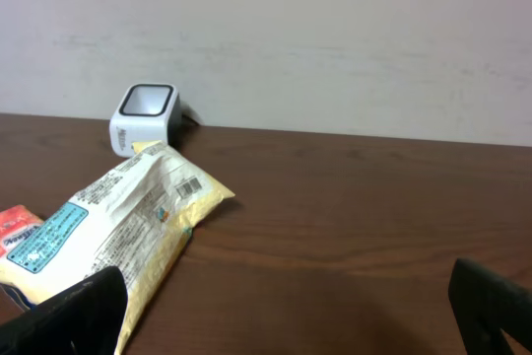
The packet at pixel (124,222) lies ahead of the gripper tips, along the gripper axis, by 16 cm.
Measured sideways from the fingers, the position of the packet at pixel (124,222) is 14 cm to the left.
